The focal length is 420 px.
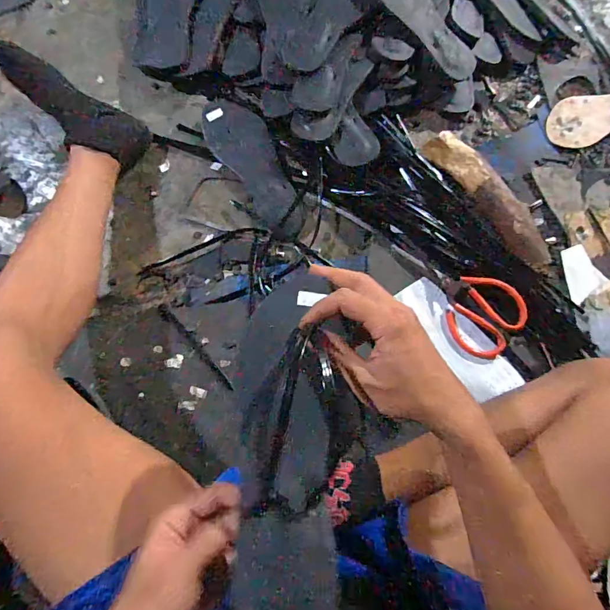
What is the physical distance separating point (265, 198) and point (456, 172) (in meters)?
0.29

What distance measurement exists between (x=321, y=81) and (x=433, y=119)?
190 millimetres

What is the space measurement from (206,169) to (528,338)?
543 mm

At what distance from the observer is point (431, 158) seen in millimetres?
630

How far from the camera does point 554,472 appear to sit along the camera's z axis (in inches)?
15.80

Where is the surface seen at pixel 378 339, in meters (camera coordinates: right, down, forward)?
(0.055, 0.025, 0.314)

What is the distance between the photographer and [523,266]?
587mm

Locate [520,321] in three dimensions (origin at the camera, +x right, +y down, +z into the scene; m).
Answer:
(0.309, 0.022, 0.588)

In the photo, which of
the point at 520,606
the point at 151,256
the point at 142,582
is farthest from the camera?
the point at 151,256

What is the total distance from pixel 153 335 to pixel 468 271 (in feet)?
1.51

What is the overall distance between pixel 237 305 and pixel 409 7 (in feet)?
1.72

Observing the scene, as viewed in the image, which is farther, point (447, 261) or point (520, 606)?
point (447, 261)

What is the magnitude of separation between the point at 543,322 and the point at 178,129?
622mm

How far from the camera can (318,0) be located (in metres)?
0.61

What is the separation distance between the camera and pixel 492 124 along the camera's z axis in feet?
2.24

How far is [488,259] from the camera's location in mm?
595

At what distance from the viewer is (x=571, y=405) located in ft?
1.29

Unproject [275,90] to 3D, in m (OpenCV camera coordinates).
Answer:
(-0.045, -0.333, 0.637)

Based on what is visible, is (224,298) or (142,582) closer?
(142,582)

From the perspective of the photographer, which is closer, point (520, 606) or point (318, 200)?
point (520, 606)

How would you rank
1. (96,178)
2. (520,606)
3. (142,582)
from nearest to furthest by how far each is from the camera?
(142,582) < (520,606) < (96,178)

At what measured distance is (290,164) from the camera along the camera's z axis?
634 millimetres

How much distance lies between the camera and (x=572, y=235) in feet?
2.10
